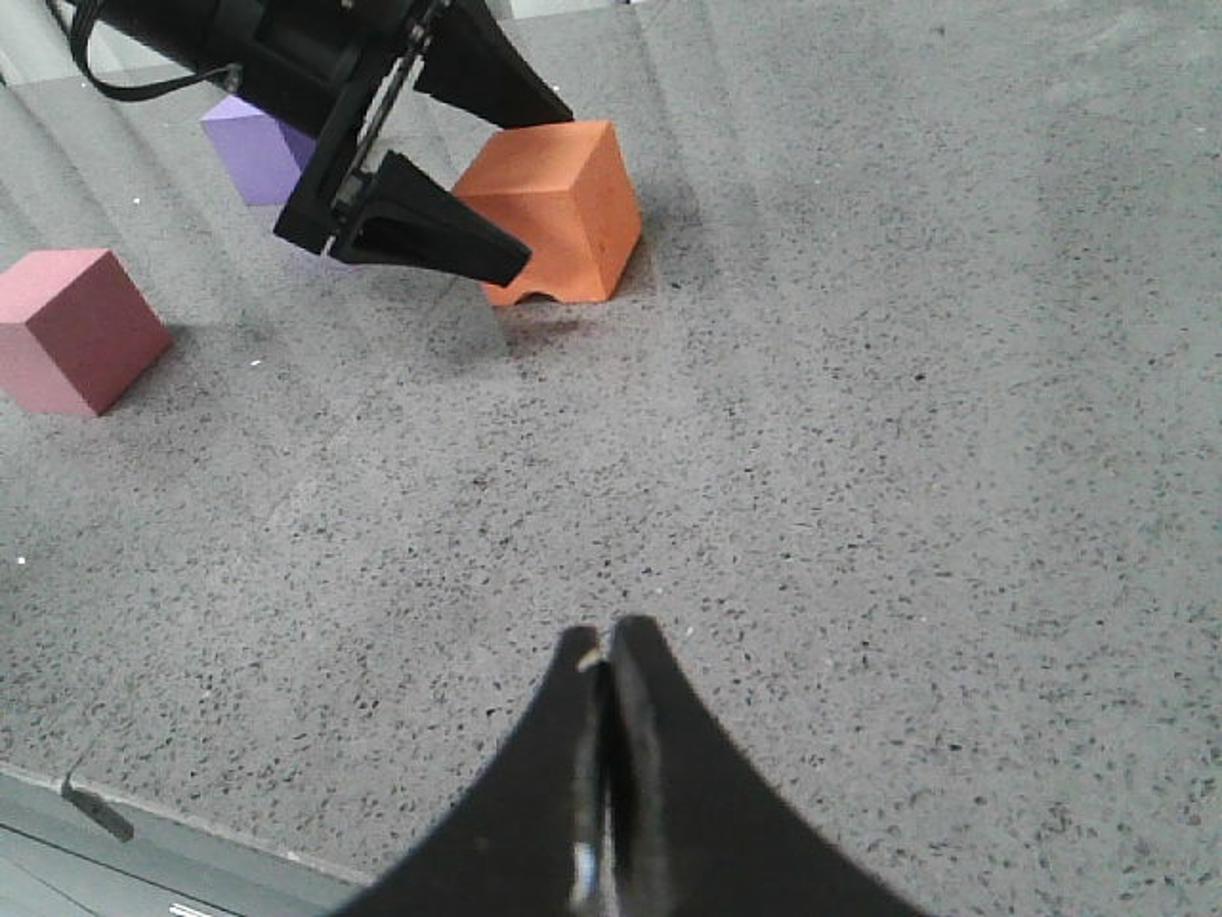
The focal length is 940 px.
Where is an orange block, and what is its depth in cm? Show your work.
Location: (554, 182)
Endpoints: (524, 128), (577, 300)
Span in pixels = √((577 - 524)² + (300 - 128)²) = 180 px
Real span ≈ 8.3 cm
Depth = focal length × real span / span in pixels = 940 × 8.3 / 180 = 43.3 cm
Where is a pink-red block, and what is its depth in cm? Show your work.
Location: (83, 333)
Endpoints: (84, 251), (84, 413)
Span in pixels = 413 - 251 = 162 px
Real span ≈ 7.9 cm
Depth = focal length × real span / span in pixels = 940 × 7.9 / 162 = 45.8 cm
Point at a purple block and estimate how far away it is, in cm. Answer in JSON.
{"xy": [264, 153], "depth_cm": 58.4}
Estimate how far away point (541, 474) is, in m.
0.36
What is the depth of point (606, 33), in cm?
68.2
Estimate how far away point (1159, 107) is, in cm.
43.5
